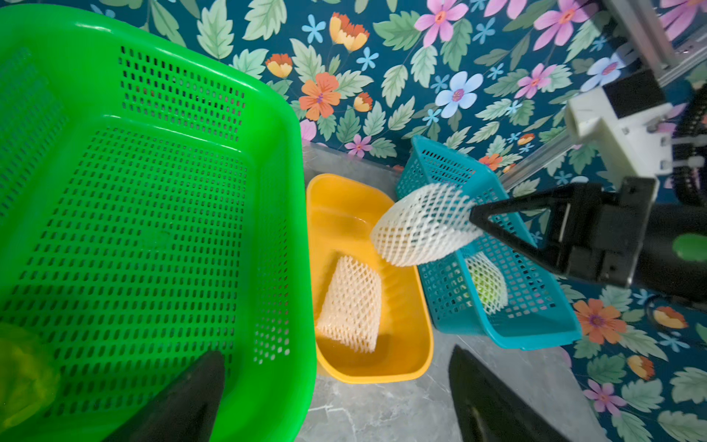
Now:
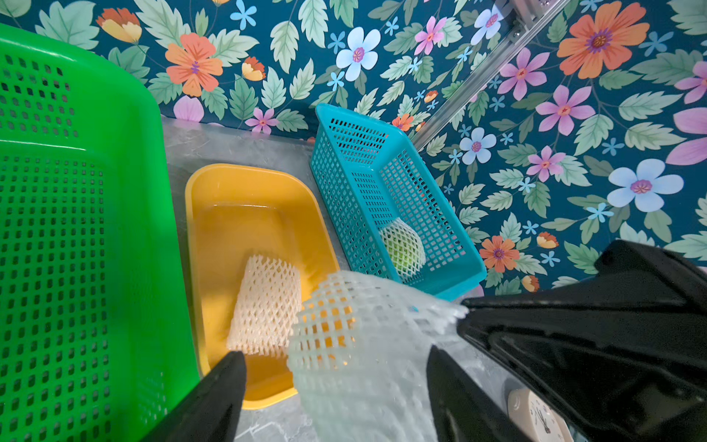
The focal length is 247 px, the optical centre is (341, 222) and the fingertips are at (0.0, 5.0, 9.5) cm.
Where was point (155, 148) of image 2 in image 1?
[297, 156]
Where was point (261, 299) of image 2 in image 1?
[349, 293]
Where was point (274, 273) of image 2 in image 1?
[361, 274]
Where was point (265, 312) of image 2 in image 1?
[351, 306]
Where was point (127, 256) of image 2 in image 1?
[258, 232]
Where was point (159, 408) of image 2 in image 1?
[280, 349]
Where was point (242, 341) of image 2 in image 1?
[330, 324]
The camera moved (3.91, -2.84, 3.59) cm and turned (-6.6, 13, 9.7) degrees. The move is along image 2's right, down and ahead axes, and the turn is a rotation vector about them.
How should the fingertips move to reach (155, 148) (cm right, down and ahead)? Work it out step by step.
Same point in image 1: (297, 156)
Lens distortion: small
With the camera's turn undone = (297, 156) rotated by (6.6, -13, -9.7) degrees = (218, 133)
Parallax in x = 218 - 155 = 63 px
Pixels from centre = 218 - 341 = -123 px
Depth = (focal length * move right - pixels from centre * move ahead) / parallax = (247 * 3.91 - (-123) * 3.59) / 63 = (965.77 - (-441.57)) / 63 = 1407.34 / 63 = 22.3 cm
Right of the camera ~ -16.8 cm
Down from the camera ~ -6.3 cm
From the fingertips = (right, down, depth) - fingertips = (-16.8, -6.3, 22.3) - (0.0, 5.0, 9.5) = (-16.8, -11.3, 12.8) cm
Between the fingers? no
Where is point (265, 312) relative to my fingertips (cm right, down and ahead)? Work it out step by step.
Same point in image 1: (351, 306)
Lens distortion: small
With the camera's turn undone = (351, 306) rotated by (6.6, -13, -9.7) degrees = (307, 278)
Parallax in x = 307 - 265 = 42 px
Pixels from centre = 307 - 341 = -34 px
Depth = (focal length * move right - pixels from centre * move ahead) / parallax = (247 * 3.91 - (-34) * 3.59) / 42 = (965.77 - (-122.06)) / 42 = 1087.83 / 42 = 25.9 cm
Right of the camera ~ -8.0 cm
Down from the camera ~ 8.9 cm
From the fingertips = (right, down, depth) - fingertips = (-8.0, 8.9, 25.9) - (0.0, 5.0, 9.5) = (-8.0, 3.9, 16.4) cm
Between the fingers? no
